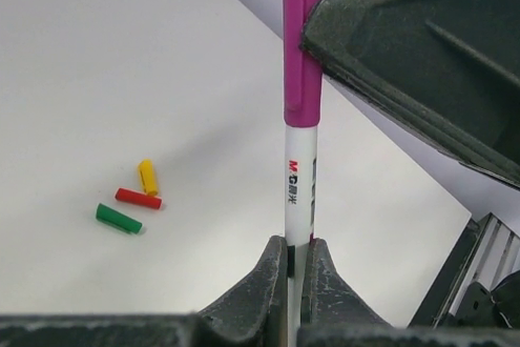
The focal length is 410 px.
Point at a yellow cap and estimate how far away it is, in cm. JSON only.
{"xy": [147, 176], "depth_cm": 42.1}
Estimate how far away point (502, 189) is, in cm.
69.4
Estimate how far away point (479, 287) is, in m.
0.559
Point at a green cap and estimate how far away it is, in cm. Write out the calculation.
Location: (119, 219)
Endpoints: (97, 210), (139, 231)
Apparent span = √((139 − 97)² + (231 − 210)²) = 47 px
Physical span ≈ 4.1 cm
Distance from the camera = focal length × physical span / apparent span = 410 × 4.1 / 47 = 35.8 cm
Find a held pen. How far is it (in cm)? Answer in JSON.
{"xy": [297, 181], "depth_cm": 13.1}
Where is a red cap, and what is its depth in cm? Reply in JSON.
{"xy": [140, 198], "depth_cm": 39.9}
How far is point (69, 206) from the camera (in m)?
0.368
